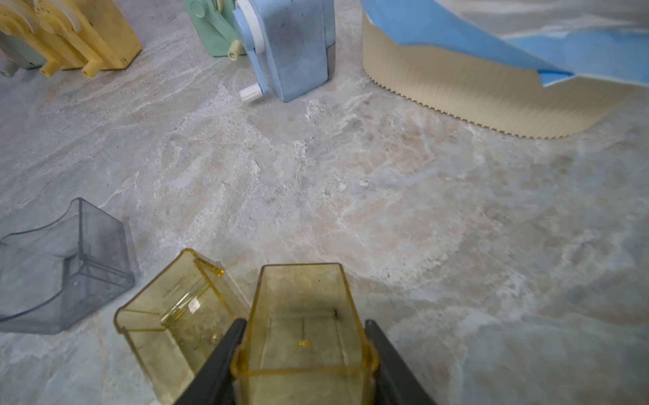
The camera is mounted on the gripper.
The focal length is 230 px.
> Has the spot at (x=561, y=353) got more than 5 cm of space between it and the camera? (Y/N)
Y
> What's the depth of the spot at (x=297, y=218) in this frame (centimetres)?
16.6
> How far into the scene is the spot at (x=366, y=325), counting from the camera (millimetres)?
82
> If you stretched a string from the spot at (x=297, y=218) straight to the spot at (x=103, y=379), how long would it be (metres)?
0.144
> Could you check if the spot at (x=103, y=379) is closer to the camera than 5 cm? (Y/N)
N
